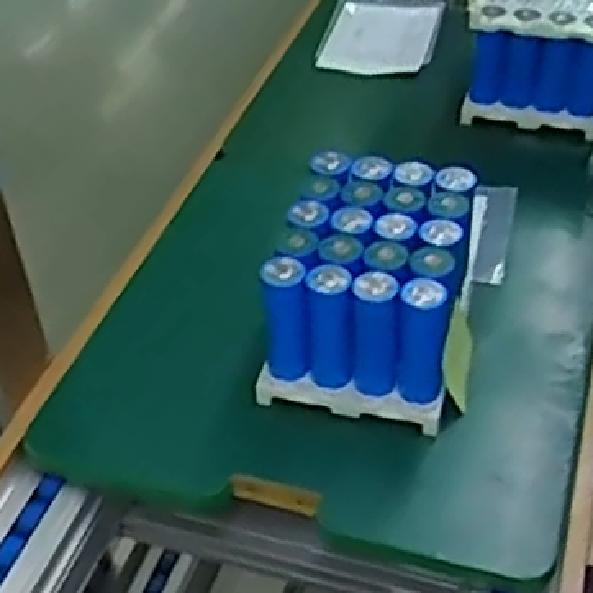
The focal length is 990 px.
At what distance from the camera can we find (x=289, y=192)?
4.279 ft

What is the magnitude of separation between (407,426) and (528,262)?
0.956ft

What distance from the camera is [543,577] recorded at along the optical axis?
814 mm

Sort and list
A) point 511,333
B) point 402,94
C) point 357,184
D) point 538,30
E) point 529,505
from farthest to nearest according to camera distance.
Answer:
point 402,94 → point 538,30 → point 511,333 → point 357,184 → point 529,505

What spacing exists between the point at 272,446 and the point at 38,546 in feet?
0.764

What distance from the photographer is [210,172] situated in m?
1.306

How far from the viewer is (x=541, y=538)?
84.6 cm

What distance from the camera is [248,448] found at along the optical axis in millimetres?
939

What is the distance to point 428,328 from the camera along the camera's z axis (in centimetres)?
87.1

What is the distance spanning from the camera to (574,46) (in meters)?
1.200

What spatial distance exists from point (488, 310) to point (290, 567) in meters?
0.351

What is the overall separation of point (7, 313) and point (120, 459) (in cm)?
17.3

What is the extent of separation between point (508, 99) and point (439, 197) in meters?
0.381

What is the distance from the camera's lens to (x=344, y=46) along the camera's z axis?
1445 mm

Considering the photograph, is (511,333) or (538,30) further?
(538,30)

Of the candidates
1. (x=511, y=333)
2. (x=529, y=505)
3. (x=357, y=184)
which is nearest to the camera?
(x=529, y=505)

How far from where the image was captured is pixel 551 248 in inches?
44.62

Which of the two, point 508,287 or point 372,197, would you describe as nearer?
point 372,197

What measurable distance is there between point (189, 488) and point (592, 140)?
0.660 m

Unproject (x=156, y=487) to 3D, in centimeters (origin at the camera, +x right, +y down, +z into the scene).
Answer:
(-13.3, 18.2, 94.8)

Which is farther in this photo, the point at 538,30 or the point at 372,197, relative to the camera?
the point at 538,30

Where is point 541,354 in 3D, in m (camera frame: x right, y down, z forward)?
(0.261, 0.062, 1.045)

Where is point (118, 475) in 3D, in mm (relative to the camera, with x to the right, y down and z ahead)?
(-170, 171, 950)
